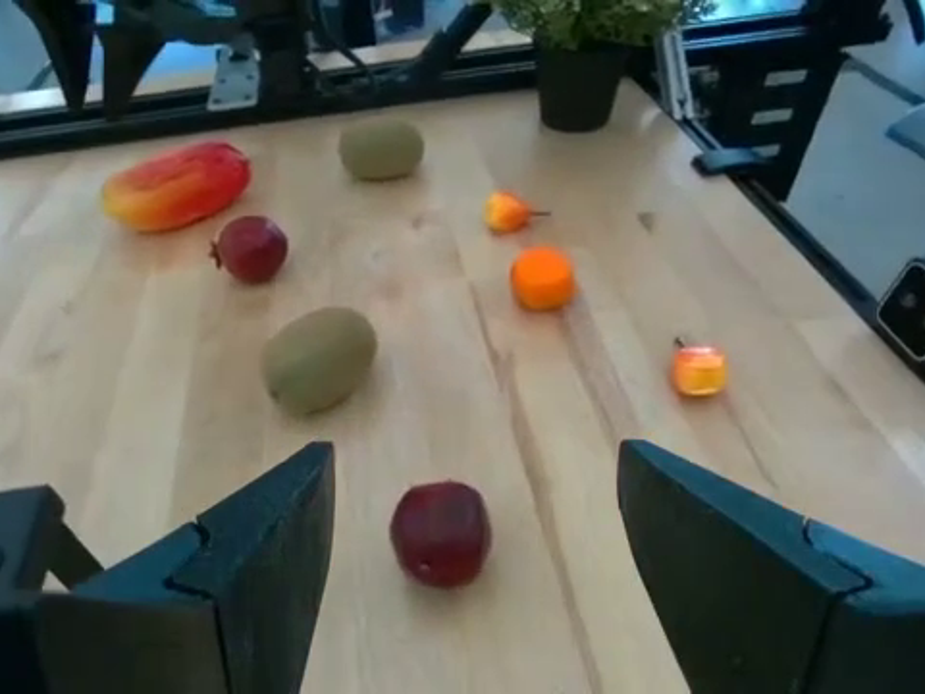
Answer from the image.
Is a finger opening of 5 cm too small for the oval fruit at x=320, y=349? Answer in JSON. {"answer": true}
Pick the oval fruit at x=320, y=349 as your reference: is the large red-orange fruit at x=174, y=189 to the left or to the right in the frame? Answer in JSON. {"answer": "left"}
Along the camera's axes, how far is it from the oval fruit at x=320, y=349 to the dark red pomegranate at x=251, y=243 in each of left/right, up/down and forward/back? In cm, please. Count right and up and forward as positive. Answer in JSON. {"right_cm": -6.3, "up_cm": 7.4, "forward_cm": 9.1}
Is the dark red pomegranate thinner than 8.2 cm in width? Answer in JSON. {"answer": true}
